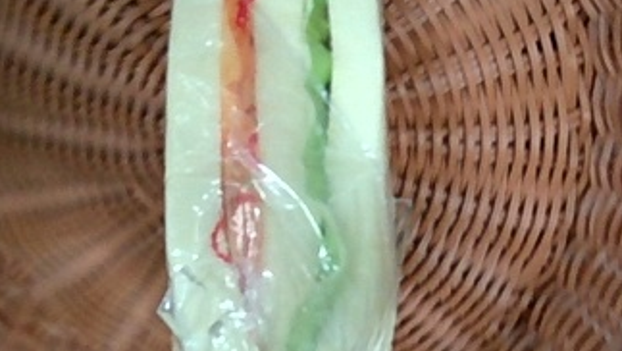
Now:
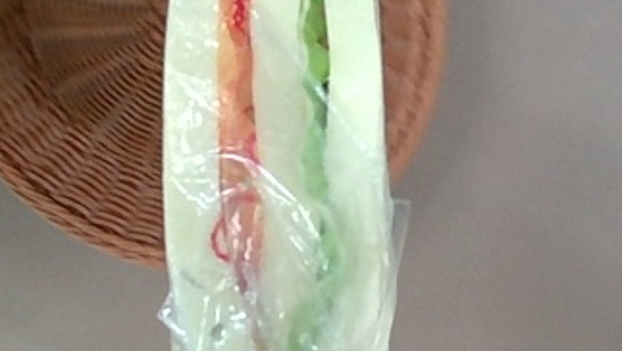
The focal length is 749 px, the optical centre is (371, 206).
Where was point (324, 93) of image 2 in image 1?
moved
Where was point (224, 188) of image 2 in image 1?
moved
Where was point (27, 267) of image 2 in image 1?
out of view
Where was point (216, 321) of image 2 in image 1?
moved
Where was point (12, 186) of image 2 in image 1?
out of view
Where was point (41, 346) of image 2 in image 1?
out of view
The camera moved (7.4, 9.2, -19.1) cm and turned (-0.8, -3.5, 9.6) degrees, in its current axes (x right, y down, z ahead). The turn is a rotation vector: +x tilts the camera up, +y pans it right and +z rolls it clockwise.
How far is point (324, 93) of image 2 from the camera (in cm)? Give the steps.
Match in image 1: it moved, so can't triangulate
Depth: about 17.4 cm
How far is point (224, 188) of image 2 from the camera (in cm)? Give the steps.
Match in image 1: it moved, so can't triangulate
Depth: about 16.6 cm
